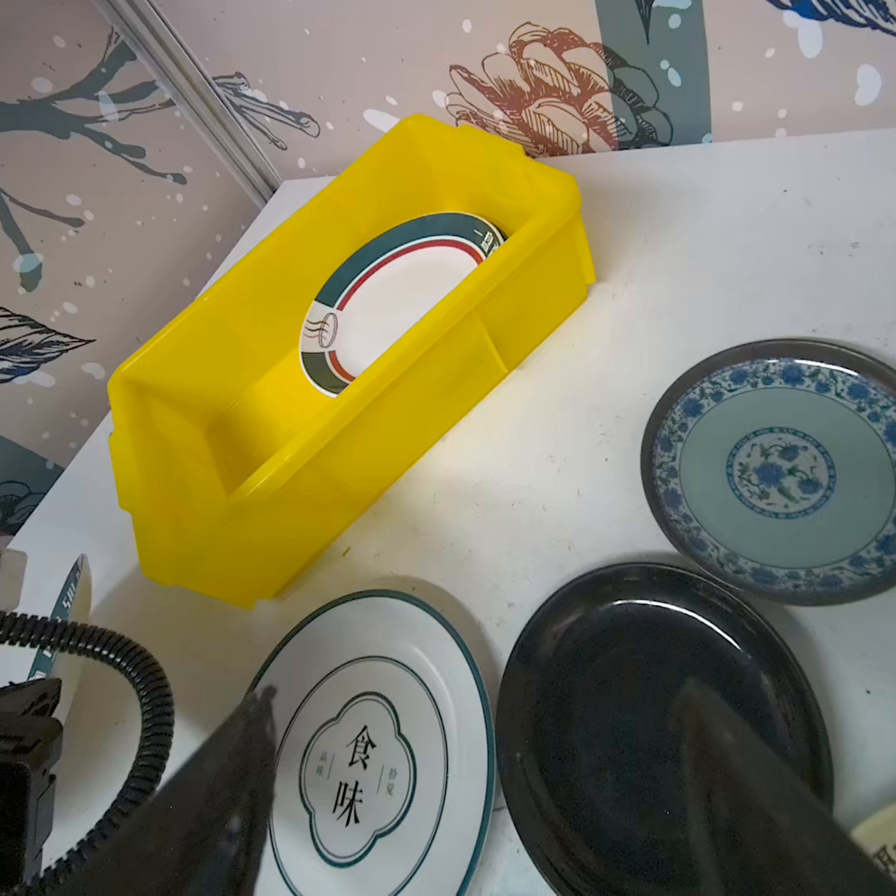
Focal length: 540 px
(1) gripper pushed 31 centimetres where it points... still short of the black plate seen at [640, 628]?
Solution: no
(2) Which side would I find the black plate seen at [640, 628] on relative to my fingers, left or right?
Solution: right
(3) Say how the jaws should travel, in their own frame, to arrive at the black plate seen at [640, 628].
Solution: right 8.4 centimetres, down 13.7 centimetres and forward 14.7 centimetres
